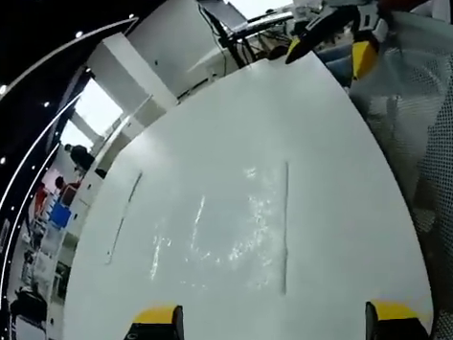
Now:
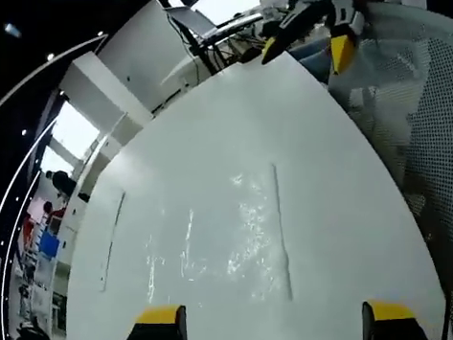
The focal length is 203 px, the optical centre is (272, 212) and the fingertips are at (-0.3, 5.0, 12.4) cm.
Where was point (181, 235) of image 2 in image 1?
[190, 219]
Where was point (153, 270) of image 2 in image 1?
[158, 250]
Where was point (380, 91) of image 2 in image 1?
[404, 102]
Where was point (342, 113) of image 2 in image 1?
[359, 119]
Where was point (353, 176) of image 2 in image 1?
[362, 182]
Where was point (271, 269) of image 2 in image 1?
[270, 262]
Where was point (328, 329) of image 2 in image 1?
[325, 330]
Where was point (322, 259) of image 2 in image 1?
[321, 258]
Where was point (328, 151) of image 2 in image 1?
[341, 155]
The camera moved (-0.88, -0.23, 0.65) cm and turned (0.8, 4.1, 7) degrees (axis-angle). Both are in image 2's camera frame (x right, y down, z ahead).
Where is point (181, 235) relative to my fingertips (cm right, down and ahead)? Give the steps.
In image 1: (190, 219)
Lens distortion: small
With the camera's turn undone = (190, 219) rotated by (-0.8, -4.1, -7) degrees = (174, 233)
Shift in x = 174 - 181 = -7 px, too small to triangulate
Depth by eye ~ 28.5 cm
Right of the camera ~ -13.8 cm
Down from the camera ~ 3.4 cm
From the fingertips = (right, down, depth) - fingertips = (-13.8, 3.4, 28.5) - (-0.3, 5.0, 12.4) = (-13.5, -1.6, 16.1) cm
Would the fingertips close on that exact spot? no
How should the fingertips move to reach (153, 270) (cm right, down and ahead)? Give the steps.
In image 1: (158, 250)
Lens distortion: too large to triangulate
Depth by eye ~ 28.0 cm
Right of the camera ~ -19.4 cm
Down from the camera ~ 9.4 cm
From the fingertips = (right, down, depth) - fingertips = (-19.4, 9.4, 28.0) - (-0.3, 5.0, 12.4) = (-19.1, 4.4, 15.6) cm
Would the fingertips close on that exact spot? no
